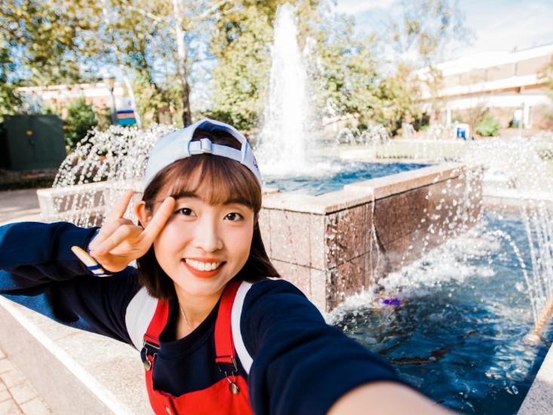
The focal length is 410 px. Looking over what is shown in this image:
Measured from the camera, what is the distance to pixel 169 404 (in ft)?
4.38

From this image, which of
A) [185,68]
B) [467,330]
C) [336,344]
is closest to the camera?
[336,344]

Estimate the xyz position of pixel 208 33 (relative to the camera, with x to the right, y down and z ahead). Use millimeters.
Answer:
(-3558, -9089, 21553)

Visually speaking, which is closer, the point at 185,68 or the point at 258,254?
the point at 258,254

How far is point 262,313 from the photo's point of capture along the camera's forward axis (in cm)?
119

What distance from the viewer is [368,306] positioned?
4591 mm

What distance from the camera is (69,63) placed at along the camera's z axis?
64.7 ft

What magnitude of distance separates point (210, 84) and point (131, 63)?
445 cm

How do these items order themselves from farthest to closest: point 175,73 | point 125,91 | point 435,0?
point 125,91
point 435,0
point 175,73

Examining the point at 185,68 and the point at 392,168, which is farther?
the point at 185,68

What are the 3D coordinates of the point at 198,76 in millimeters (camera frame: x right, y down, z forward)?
(-4761, -8002, 25193)

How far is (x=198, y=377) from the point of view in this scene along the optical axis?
1.32 meters

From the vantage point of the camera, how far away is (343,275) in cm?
449

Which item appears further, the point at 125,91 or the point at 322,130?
the point at 125,91

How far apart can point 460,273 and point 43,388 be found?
16.1 ft

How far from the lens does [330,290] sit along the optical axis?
4333 mm

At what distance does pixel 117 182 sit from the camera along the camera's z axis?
6.73 m

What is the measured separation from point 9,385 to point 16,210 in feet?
29.8

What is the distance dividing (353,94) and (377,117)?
283cm

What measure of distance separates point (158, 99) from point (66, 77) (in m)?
5.07

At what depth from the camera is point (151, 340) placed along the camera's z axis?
1417 millimetres

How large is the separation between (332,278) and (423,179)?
7.63ft

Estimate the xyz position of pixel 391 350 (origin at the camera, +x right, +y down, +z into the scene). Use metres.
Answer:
(1.05, 1.30, 3.81)
